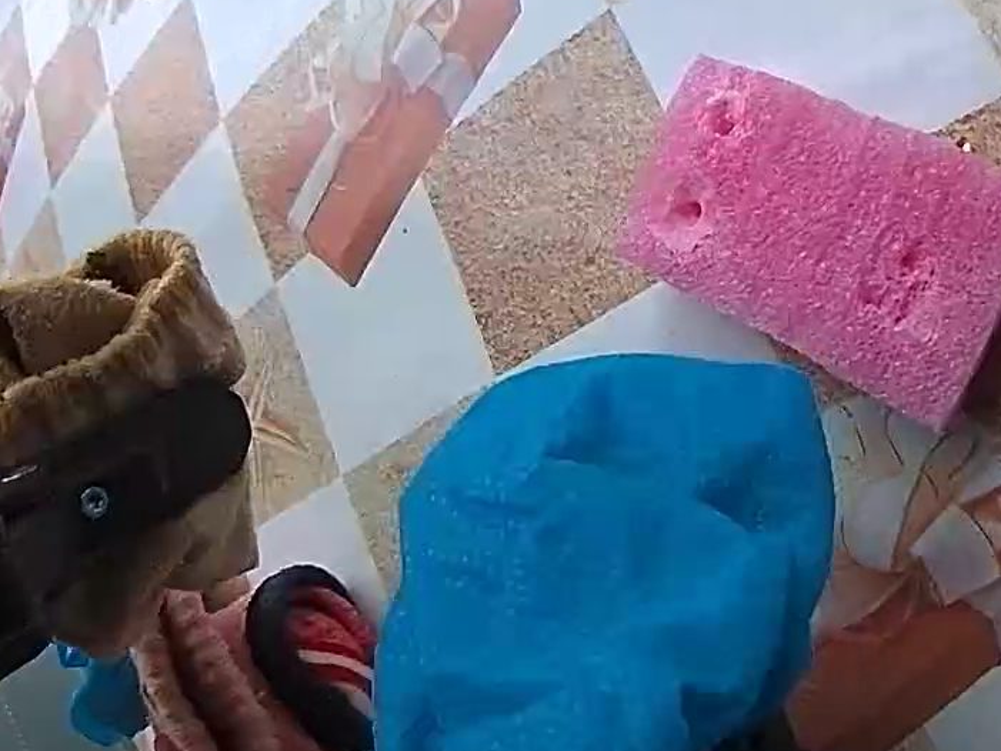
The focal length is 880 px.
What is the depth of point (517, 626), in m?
0.08
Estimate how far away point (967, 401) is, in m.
0.15
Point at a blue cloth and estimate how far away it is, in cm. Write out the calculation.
Pixel: (619, 528)
Endpoints: (377, 678), (751, 729)
Size in the image = sqrt((751 - 377)^2 + (729 - 678)^2) = 377 px
True size: about 3.6 cm
Distance from the camera = focal length * true size / size in the image = 880 * 3.6 / 377 = 8.4 cm
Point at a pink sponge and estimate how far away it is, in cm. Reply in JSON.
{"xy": [856, 239], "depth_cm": 13.8}
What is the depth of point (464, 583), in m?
0.08
